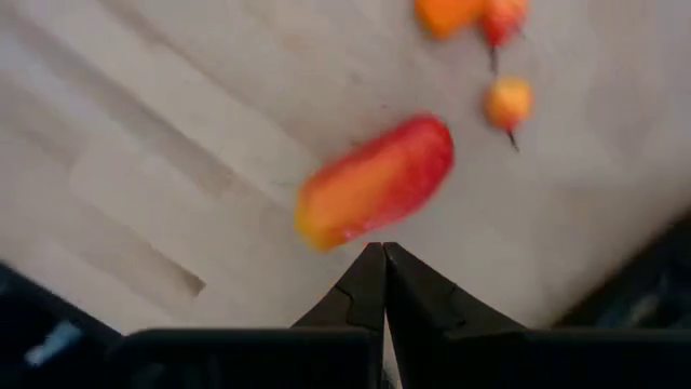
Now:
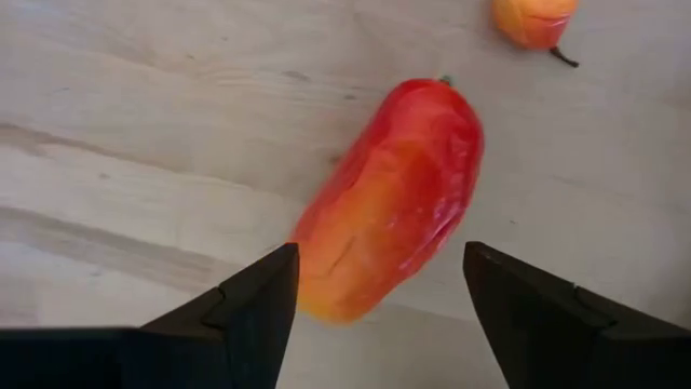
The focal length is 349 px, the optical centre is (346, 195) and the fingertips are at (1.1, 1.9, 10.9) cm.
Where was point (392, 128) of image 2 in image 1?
[405, 139]
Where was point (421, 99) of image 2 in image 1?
[429, 129]
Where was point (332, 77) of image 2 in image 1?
[378, 89]
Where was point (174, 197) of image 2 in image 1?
[232, 119]
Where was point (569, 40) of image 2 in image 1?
[521, 135]
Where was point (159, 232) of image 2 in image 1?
[209, 140]
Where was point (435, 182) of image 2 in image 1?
[416, 180]
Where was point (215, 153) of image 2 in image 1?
[277, 103]
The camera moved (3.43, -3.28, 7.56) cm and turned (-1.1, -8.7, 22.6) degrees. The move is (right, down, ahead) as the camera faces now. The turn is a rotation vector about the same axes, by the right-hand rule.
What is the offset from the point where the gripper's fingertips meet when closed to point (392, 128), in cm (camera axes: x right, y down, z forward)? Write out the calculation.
In image 1: (405, 139)
Lens distortion: small
Without the rotation = (405, 139) rotated by (1.1, 8.7, -22.6) degrees = (431, 101)
Parallax in x = 431 - 392 = 39 px
Pixels from centre = 431 - 346 = 85 px
Depth = (focal length · move right - pixels from centre · move ahead) / parallax = (349 · 3.43 - 85 · 7.56) / 39 = (1197.07 - 642.6) / 39 = 554.47 / 39 = 14.2 cm
Right of the camera = (x - centre x) · depth / focal length = (392 - 346) · 14.2 / 349 = 1.9 cm
Down from the camera = (y - centre y) · depth / focal length = (128 - 195) · 14.2 / 349 = -2.7 cm
Offset = (right, down, depth) - fingertips = (1.9, -2.7, 14.2) - (1.1, 1.9, 10.9) = (0.8, -4.6, 3.3) cm
Between the fingers? no
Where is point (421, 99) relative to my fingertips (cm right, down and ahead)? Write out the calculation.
In image 1: (429, 129)
Lens distortion: small
Without the rotation = (429, 129) rotated by (1.1, 8.7, -22.6) degrees = (451, 80)
Parallax in x = 451 - 421 = 30 px
Pixels from centre = 451 - 346 = 105 px
Depth = (focal length · move right - pixels from centre · move ahead) / parallax = (349 · 3.43 - 105 · 7.56) / 30 = (1197.07 - 793.8) / 30 = 403.27 / 30 = 13.4 cm
Right of the camera = (x - centre x) · depth / focal length = (421 - 346) · 13.4 / 349 = 2.9 cm
Down from the camera = (y - centre y) · depth / focal length = (99 - 195) · 13.4 / 349 = -3.7 cm
Offset = (right, down, depth) - fingertips = (2.9, -3.7, 13.4) - (1.1, 1.9, 10.9) = (1.8, -5.6, 2.5) cm
Between the fingers? no
